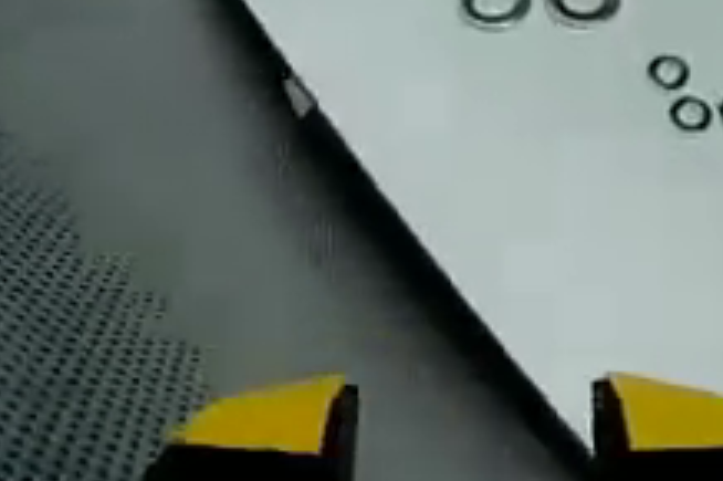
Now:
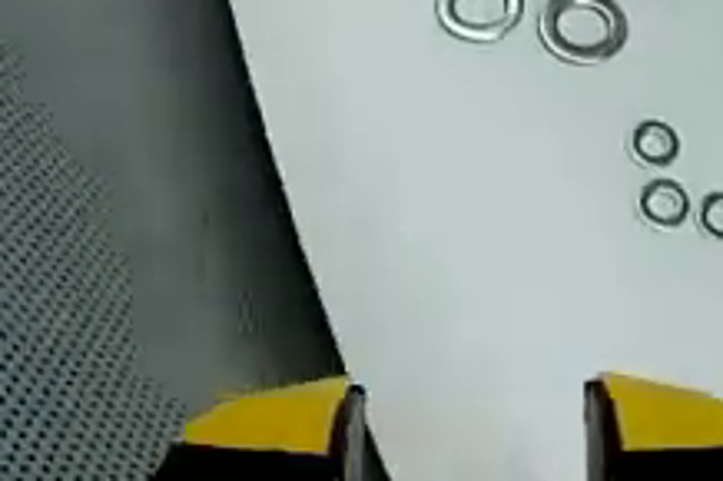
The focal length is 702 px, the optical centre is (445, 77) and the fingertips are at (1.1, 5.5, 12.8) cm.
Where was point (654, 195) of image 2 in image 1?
[680, 110]
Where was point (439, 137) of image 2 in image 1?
[489, 109]
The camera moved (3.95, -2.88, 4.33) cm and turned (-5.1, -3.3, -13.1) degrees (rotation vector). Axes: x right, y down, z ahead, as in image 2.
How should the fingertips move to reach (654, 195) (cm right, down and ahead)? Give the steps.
In image 1: (680, 110)
Lens distortion: small
With the camera's turn undone = (680, 110) rotated by (5.1, 3.3, 13.1) degrees = (718, 106)
Parallax in y = 106 − 195 = -89 px
Pixels from centre = 106 − 77 = 29 px
Depth = (focal length × move down − pixels from centre × move ahead) / parallax = (702 × (-2.88) − 29 × 4.33) / (-89) = (-2021.76 − 125.57) / (-89) = -2147.33 / (-89) = 24.1 cm
Right of the camera ≈ 7.5 cm
Down from the camera ≈ 4.2 cm
Offset = (right, down, depth) − fingertips = (7.5, 4.2, 24.1) − (1.1, 5.5, 12.8) = (6.4, -1.3, 11.3) cm
Between the fingers? no
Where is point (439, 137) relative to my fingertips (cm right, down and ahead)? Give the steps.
In image 1: (489, 109)
Lens distortion: small
With the camera's turn undone = (489, 109) rotated by (5.1, 3.3, 13.1) degrees = (528, 61)
Parallax in x = 528 − 439 = 89 px
Pixels from centre = 528 − 445 = 83 px
Depth = (focal length × move right − pixels from centre × move ahead) / parallax = (702 × 3.95 − 83 × 4.33) / 89 = (2772.9 − 359.39) / 89 = 2413.51 / 89 = 27.1 cm
Right of the camera = (x − centre x) × depth / focal length = (439 − 445) × 27.1 / 702 = -0.2 cm
Down from the camera = (y − centre y) × depth / focal length = (137 − 77) × 27.1 / 702 = 2.3 cm
Offset = (right, down, depth) − fingertips = (-0.2, 2.3, 27.1) − (1.1, 5.5, 12.8) = (-1.3, -3.2, 14.3) cm
Between the fingers? no
